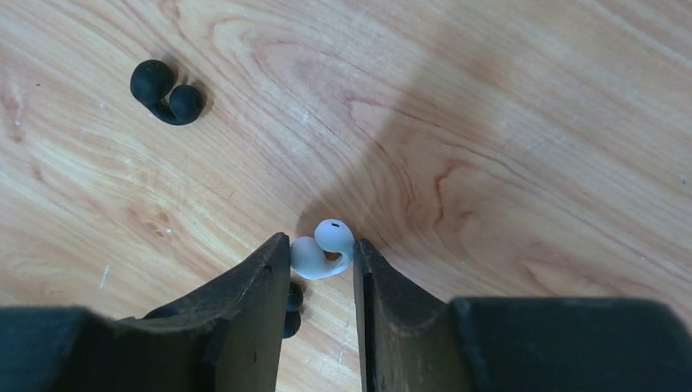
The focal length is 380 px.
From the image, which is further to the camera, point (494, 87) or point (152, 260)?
point (152, 260)

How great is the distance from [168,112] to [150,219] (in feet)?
0.20

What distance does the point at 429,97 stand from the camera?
0.12 m

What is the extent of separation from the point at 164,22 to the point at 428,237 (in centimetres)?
12.5

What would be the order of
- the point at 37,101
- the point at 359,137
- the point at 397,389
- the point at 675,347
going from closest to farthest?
the point at 675,347, the point at 397,389, the point at 359,137, the point at 37,101

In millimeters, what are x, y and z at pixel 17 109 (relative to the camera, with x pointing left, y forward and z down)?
(158, 175, -42)

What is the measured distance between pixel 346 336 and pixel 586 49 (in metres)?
0.14

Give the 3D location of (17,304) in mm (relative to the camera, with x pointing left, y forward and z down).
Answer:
(232, 255, 76)

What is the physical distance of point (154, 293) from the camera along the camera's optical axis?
20.5 cm

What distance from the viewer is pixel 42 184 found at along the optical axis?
193 millimetres

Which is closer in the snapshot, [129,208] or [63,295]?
[129,208]

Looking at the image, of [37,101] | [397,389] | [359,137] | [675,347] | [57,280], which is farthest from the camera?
[57,280]

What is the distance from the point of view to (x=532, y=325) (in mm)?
33

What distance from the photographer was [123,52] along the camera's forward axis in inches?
5.71

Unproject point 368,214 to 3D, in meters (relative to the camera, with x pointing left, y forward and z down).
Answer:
(-0.009, 0.145, 0.007)

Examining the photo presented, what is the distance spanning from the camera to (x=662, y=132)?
10.7 cm

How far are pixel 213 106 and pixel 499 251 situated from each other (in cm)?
12.0

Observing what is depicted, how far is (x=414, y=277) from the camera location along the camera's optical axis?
151 millimetres

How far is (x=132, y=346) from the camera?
0.136ft

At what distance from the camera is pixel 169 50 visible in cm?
13.9

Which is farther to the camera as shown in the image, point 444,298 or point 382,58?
point 444,298

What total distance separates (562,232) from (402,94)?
70 millimetres

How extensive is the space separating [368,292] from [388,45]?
0.247 ft
